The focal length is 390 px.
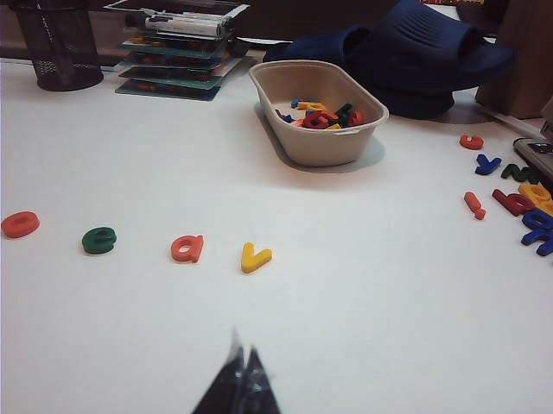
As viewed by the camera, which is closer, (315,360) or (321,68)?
(315,360)

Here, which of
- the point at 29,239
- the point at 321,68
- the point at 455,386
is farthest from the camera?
the point at 321,68

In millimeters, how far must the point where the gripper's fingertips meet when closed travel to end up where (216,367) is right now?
137

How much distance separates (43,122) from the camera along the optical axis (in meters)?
0.445

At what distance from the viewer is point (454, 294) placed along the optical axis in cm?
26.7

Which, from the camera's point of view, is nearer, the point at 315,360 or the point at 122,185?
the point at 315,360

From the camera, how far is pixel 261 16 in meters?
0.648

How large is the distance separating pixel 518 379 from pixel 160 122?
408 mm

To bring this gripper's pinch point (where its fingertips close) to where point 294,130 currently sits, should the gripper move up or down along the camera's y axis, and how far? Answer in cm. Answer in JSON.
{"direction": "up", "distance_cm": 10.5}

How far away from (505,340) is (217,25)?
48.5 cm

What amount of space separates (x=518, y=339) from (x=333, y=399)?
124mm

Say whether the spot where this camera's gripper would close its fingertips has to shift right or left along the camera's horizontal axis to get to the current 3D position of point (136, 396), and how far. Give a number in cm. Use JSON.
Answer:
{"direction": "left", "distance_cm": 6.6}

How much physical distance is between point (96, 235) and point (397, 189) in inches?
10.15

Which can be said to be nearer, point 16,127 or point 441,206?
point 441,206

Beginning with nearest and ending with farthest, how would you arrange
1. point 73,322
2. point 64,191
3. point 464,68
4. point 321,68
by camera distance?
point 73,322, point 64,191, point 464,68, point 321,68

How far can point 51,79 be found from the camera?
20.23 inches

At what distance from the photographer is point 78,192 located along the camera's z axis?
1.128 ft

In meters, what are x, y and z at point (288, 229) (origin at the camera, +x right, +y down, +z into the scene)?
(0.005, 0.019, 0.314)

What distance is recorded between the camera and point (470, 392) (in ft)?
0.699

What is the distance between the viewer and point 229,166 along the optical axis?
386 mm

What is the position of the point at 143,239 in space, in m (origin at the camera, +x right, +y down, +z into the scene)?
(-0.105, 0.026, 0.299)

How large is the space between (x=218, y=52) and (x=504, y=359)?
1.603 feet

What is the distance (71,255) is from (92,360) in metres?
0.093

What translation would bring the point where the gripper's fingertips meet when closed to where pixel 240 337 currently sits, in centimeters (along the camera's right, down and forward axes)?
(-1.5, 4.2, 13.9)

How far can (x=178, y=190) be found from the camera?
0.351m

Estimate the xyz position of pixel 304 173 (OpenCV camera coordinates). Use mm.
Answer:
(22, -31, 380)

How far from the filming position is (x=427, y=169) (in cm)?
39.4
